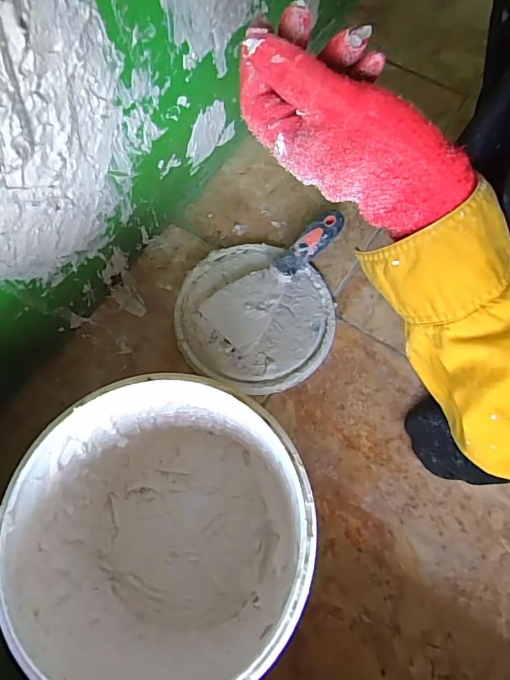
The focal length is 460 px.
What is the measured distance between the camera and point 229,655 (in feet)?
0.977

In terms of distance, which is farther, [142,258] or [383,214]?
[142,258]

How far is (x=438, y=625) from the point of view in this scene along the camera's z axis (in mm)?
425

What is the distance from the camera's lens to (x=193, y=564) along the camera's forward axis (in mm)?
434

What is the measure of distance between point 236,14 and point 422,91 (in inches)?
12.77

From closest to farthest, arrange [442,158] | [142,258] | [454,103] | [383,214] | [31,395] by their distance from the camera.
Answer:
[442,158]
[383,214]
[31,395]
[142,258]
[454,103]

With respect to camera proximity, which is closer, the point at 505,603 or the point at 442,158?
the point at 442,158

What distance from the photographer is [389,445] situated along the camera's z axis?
480 mm

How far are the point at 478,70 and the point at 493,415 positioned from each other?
62.8 centimetres

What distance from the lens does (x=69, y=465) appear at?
33.9 centimetres

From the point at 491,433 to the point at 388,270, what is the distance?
114 millimetres

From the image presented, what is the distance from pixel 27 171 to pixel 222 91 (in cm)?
27.7

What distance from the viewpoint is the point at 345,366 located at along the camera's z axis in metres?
0.509

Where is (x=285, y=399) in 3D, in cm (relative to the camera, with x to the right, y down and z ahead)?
(3.2, 6.2, 49.6)

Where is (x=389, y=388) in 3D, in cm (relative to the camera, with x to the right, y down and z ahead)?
(14.5, 5.1, 50.1)

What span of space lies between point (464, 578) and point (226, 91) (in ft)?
1.891

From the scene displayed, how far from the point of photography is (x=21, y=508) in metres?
0.287

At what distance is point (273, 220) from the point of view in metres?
0.574

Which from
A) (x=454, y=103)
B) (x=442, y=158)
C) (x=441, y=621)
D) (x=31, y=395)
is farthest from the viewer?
(x=454, y=103)

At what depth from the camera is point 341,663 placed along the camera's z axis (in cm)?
41.2

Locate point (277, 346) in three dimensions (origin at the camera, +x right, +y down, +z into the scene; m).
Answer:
(0.025, 0.005, 0.503)

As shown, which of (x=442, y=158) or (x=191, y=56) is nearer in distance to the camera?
(x=442, y=158)

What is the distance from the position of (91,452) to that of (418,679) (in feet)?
1.105
